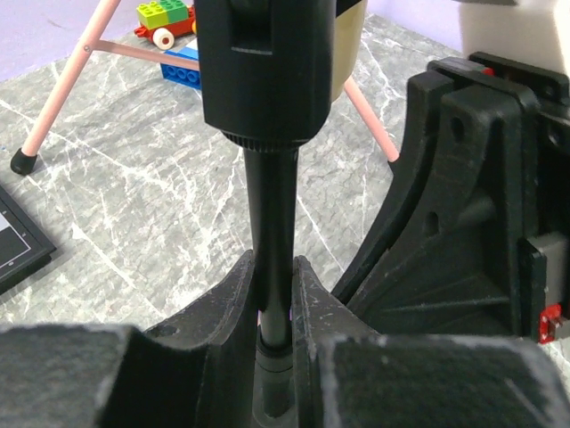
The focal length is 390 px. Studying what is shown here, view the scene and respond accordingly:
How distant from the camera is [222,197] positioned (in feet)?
1.32

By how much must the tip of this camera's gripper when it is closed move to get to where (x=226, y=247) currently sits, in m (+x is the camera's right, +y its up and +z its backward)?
(-0.053, -0.013, -0.217)

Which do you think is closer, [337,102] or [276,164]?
[276,164]

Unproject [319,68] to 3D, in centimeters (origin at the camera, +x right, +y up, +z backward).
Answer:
(0.6, 2.7, -7.2)

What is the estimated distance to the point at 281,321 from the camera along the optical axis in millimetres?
125

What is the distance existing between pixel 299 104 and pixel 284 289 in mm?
63

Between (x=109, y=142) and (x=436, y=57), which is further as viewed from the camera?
(x=436, y=57)

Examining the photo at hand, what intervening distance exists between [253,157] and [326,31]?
30mm

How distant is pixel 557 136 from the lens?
102 mm

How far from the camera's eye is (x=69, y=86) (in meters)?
0.37

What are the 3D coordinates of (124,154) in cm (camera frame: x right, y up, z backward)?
(-18.0, 6.6, -43.5)

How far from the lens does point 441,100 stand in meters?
0.13

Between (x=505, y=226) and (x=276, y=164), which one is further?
(x=505, y=226)

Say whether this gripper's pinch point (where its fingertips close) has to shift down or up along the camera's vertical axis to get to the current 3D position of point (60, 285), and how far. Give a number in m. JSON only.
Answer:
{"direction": "down", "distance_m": 0.043}

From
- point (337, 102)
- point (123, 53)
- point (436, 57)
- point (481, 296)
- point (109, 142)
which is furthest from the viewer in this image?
point (436, 57)

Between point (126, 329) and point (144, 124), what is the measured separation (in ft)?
1.55

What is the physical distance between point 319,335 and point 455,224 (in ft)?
0.24

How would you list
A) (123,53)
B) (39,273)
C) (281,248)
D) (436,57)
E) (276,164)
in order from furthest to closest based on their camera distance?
(436,57)
(123,53)
(39,273)
(281,248)
(276,164)

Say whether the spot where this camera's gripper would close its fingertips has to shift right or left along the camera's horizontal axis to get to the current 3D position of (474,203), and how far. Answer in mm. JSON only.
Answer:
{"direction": "right", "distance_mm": 64}

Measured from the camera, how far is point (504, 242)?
0.413 feet

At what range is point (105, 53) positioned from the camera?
55.7 centimetres

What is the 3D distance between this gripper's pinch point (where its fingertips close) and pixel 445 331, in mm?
74

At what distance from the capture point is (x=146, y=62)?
21.65 inches

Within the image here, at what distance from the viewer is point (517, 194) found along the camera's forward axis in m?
0.12

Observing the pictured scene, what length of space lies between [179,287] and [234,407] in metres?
0.28

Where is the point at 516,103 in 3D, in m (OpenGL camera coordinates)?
(0.064, 0.031, -0.105)

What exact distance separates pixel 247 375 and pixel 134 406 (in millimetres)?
64
